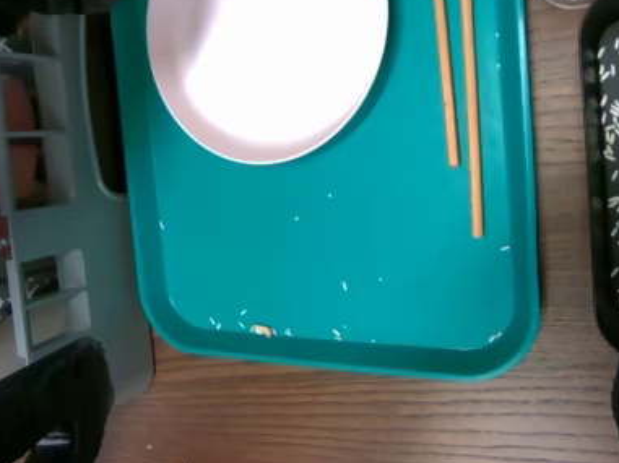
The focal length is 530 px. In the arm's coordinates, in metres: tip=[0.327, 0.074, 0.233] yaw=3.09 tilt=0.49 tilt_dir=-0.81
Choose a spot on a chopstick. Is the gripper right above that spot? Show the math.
Chopstick: at (473, 129)
Spot straight below the gripper: (506, 198)
Offset right in the image ≈ -0.020 m
Offset up in the image ≈ 0.041 m
Image right, in the arm's axes = (cos(yaw), sin(yaw)) = (cos(3.09), sin(3.09)) = (-0.999, 0.052)
Image up, in the arm's axes = (-sin(yaw), cos(yaw)) = (-0.052, -0.999)
Move = offset right × image right + offset up × image up = -0.020 × (-0.999, 0.052) + 0.041 × (-0.052, -0.999) = (0.018, -0.042) m
New position = tip + move = (0.327, 0.074) + (0.018, -0.042) = (0.345, 0.032) m
Length of the move = √(0.018² + (-0.042)²) = 0.046 m
Lined up (within 0.02 m)? 0.046 ≥ 0.02, so no
